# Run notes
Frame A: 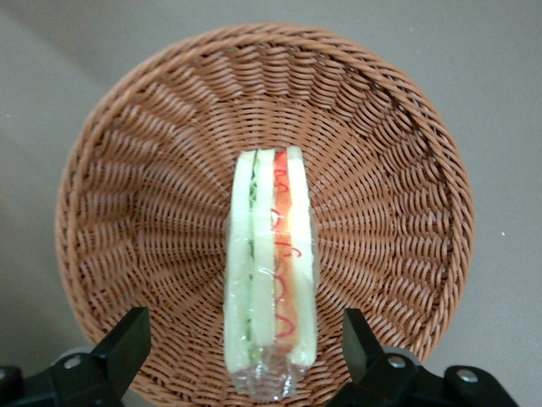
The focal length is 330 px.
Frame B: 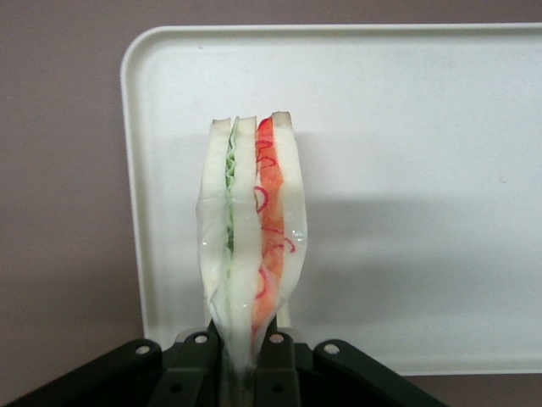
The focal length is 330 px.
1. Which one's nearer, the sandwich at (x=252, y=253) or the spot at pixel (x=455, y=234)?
sandwich at (x=252, y=253)
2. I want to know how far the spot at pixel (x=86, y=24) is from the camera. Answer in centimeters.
23.0
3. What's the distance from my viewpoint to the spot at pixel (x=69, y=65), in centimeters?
23.5
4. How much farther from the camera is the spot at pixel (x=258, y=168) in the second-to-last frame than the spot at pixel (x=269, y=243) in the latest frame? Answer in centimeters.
8.5
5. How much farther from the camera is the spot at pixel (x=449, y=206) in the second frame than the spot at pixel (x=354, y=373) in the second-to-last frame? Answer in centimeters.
12.7
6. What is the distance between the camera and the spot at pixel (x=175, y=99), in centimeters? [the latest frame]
23.7
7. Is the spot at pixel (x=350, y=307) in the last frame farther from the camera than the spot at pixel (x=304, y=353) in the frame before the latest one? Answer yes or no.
yes
